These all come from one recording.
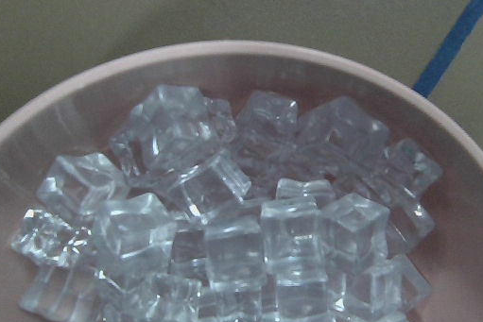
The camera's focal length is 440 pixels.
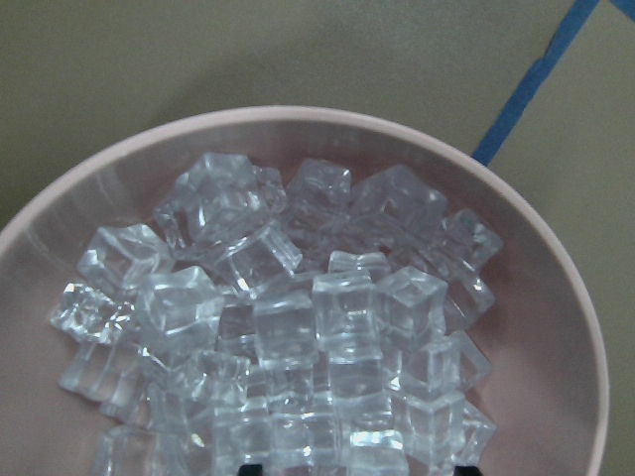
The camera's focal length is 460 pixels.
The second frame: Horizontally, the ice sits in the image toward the left.
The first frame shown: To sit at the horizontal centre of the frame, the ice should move right.
